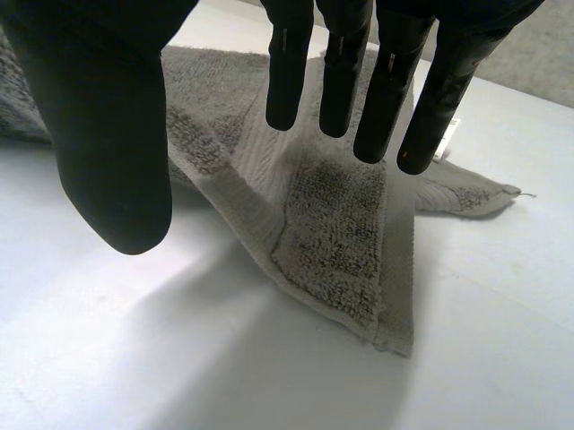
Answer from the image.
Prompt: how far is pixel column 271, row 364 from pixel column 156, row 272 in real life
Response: 5.9 centimeters.

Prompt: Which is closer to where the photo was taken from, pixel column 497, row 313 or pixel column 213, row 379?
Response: Pixel column 213, row 379.

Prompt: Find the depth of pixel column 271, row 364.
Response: 12.4 centimeters.

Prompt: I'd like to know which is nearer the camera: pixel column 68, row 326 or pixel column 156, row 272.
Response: Pixel column 68, row 326.

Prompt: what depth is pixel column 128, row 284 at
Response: 13.8 centimeters.

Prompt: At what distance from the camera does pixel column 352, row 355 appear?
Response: 13.2 centimeters.

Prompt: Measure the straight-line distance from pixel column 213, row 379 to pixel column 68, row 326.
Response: 5.5 centimeters.

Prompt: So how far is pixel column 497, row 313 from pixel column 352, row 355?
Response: 7.8 centimeters.

